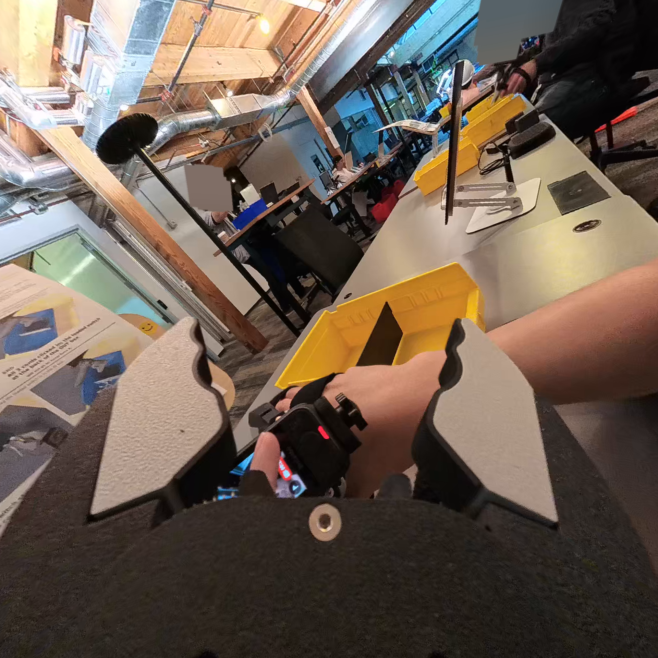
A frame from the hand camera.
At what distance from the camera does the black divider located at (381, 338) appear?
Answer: 47 cm
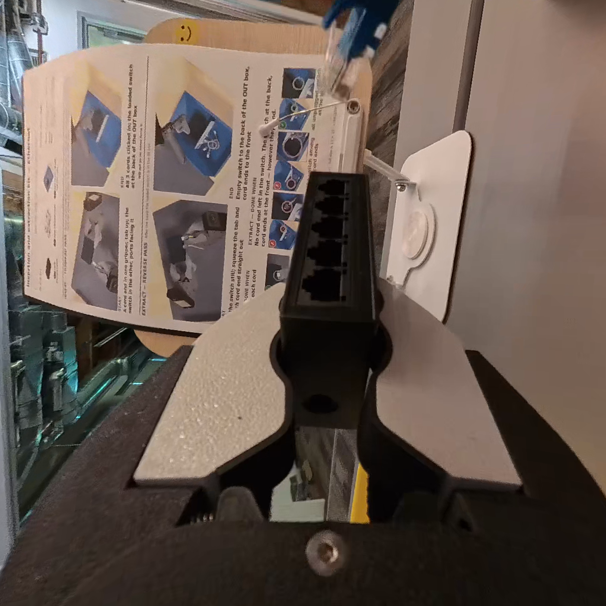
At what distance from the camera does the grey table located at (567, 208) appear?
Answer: 24 cm
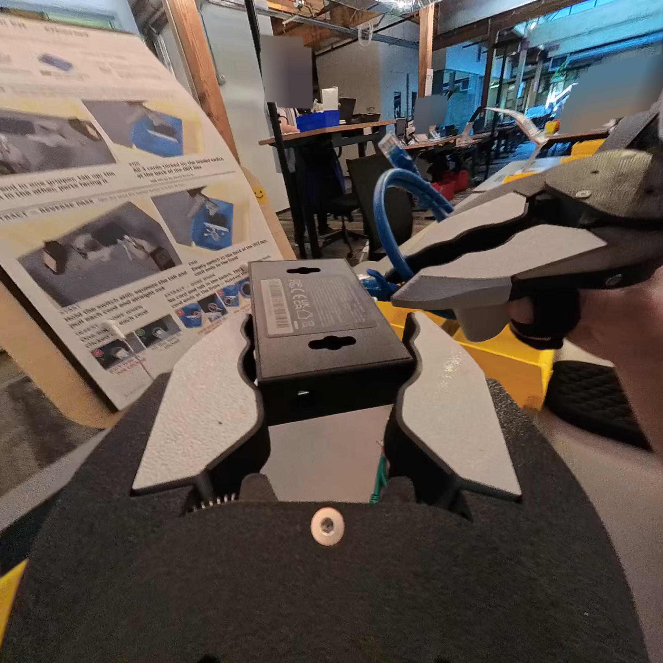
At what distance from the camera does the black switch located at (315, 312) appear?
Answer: 11 cm
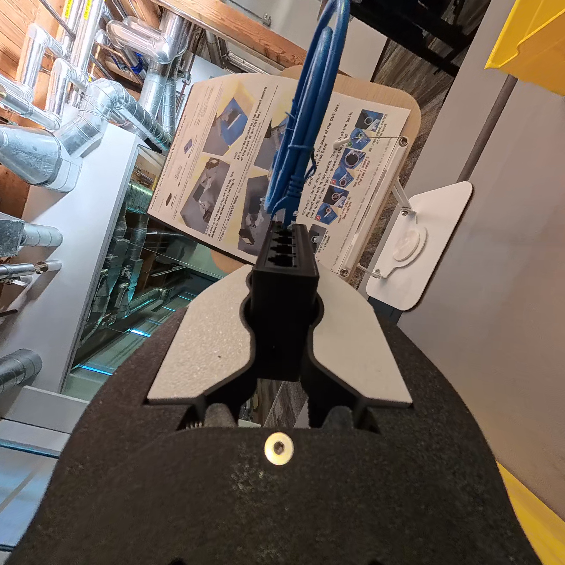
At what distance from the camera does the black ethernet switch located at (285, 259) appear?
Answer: 10 cm
